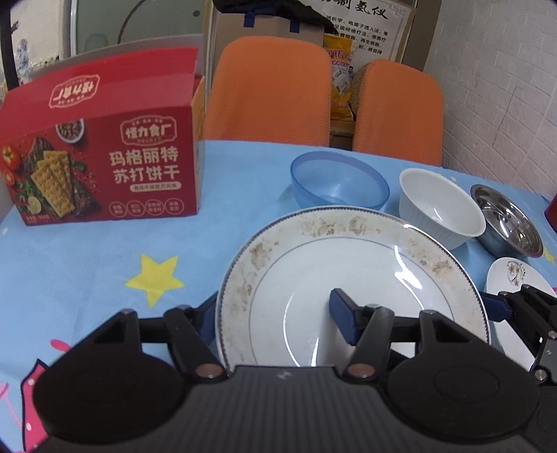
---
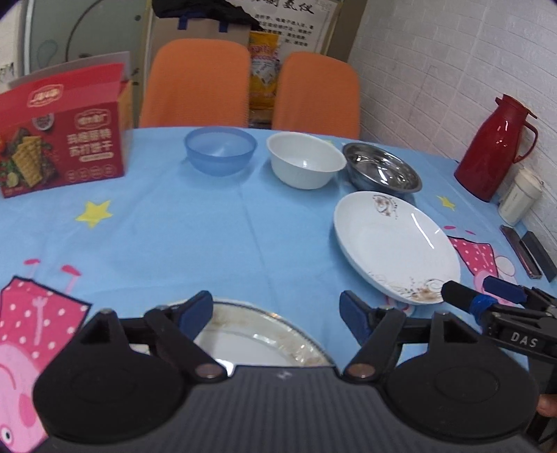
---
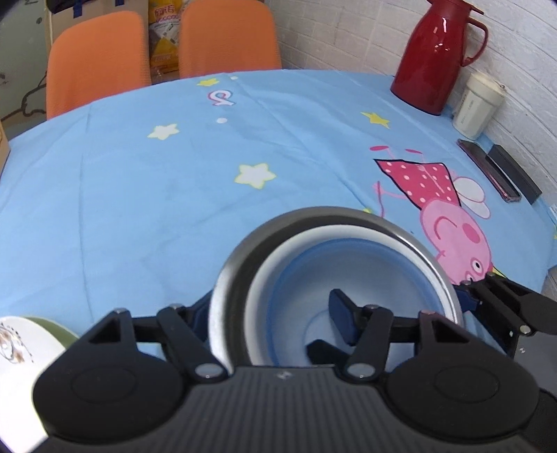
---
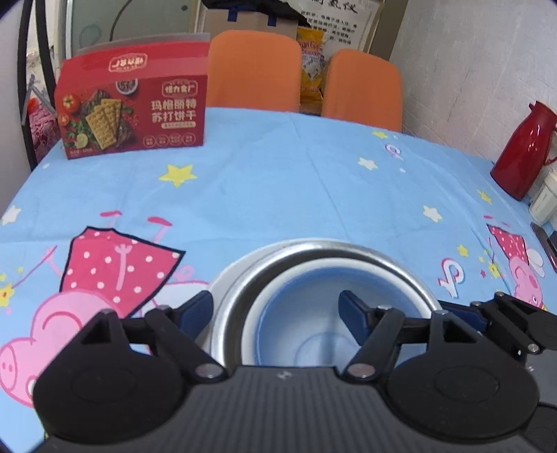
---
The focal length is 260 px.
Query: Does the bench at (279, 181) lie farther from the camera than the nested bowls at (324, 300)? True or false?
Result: True
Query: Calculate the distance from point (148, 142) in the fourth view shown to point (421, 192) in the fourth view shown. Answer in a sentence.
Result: My estimate is 43.1 cm.
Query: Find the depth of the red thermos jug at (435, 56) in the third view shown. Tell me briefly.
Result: Looks like 37.8 cm.
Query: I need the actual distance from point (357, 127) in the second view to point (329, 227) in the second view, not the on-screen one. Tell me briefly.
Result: ~83.6 cm
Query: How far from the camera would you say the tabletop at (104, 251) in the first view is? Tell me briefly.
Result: 19.0 cm, roughly.
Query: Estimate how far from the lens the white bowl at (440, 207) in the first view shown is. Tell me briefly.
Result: About 29.0 cm from the camera.
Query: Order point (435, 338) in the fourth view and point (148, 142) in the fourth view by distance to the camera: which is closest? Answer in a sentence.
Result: It's point (435, 338) in the fourth view.
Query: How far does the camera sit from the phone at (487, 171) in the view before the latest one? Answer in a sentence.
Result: Its depth is about 34.6 cm.
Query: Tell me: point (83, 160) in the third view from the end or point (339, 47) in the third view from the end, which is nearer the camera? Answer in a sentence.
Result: Pretty sure it's point (83, 160) in the third view from the end.
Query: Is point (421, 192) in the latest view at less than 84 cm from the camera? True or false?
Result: True
